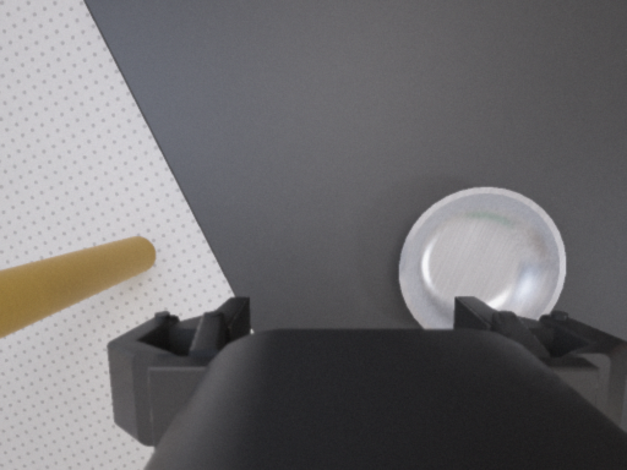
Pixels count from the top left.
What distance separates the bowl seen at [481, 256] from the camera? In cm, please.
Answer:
The camera is 20.9 centimetres from the bowl seen at [481, 256].
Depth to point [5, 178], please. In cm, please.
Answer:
Approximately 91.2 centimetres.
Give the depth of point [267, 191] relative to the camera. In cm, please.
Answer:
Estimated at 21.2 centimetres.
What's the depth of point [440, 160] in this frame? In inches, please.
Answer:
It's about 8.2 inches away.
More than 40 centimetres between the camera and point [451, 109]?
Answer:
no
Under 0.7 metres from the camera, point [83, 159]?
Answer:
no
